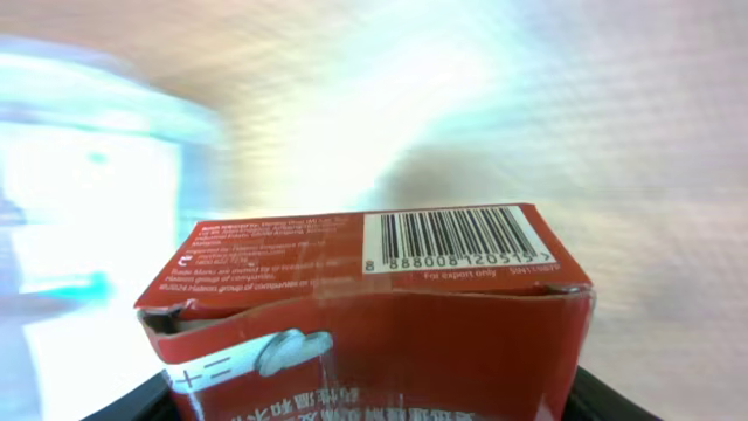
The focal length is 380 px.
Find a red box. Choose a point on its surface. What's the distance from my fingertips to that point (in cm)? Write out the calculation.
Where the fingertips would meet: pixel (369, 348), depth ≈ 9.5 cm
Red box: pixel (403, 315), depth ≈ 5.8 cm
Forward = object depth - fingertip depth = 5.8 - 9.5 = -3.7 cm
Right of the fingertips ≈ 0.5 cm
Down from the fingertips ≈ -1.9 cm
Total distance = √(forward² + right² + down²) = √((-3.7)² + 0.5² + (-1.9)²) = 4.2 cm
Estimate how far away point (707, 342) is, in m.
0.231
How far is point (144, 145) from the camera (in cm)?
26.3
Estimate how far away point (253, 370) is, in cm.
6.2
